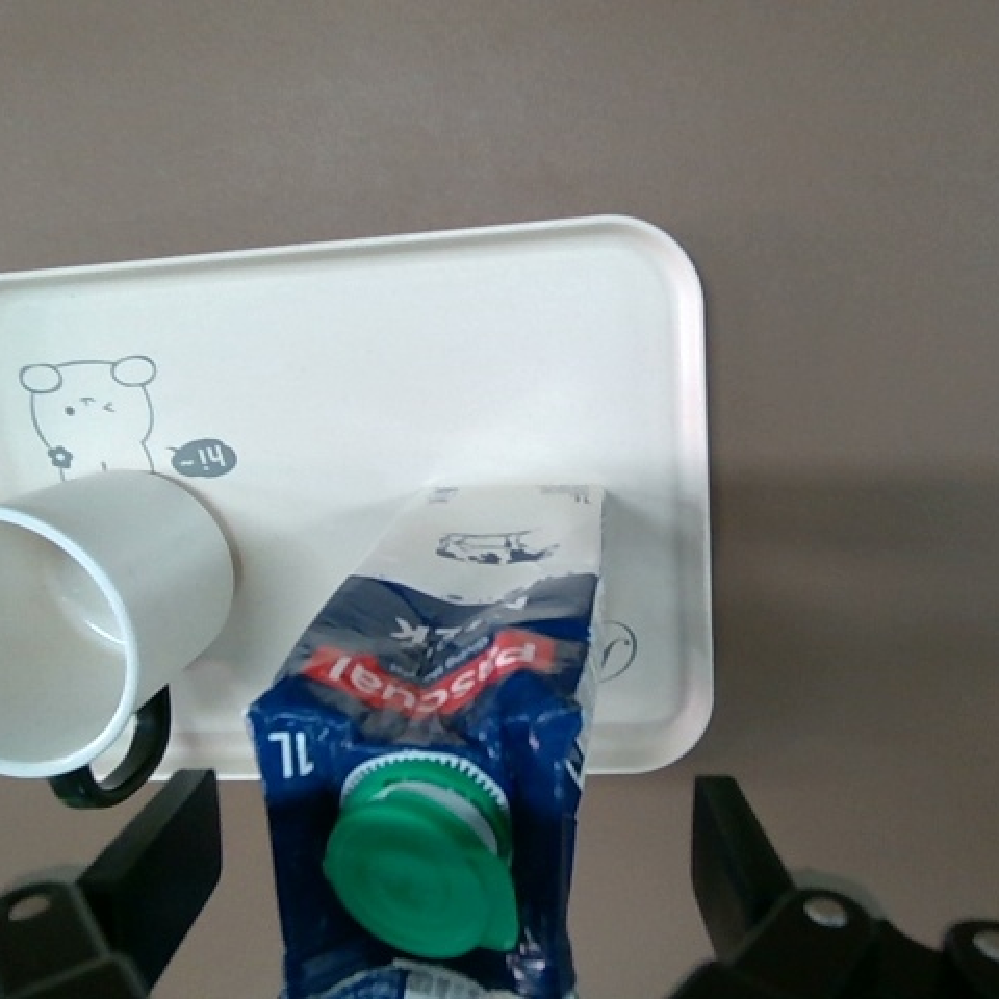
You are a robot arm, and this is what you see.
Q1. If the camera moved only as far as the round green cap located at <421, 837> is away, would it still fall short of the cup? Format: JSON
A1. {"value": "yes"}

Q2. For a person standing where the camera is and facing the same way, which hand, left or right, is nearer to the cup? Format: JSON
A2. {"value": "left"}

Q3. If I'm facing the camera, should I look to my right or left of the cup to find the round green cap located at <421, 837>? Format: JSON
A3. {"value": "left"}

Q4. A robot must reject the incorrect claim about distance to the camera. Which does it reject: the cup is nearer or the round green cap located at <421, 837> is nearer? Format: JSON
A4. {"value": "the cup is nearer"}

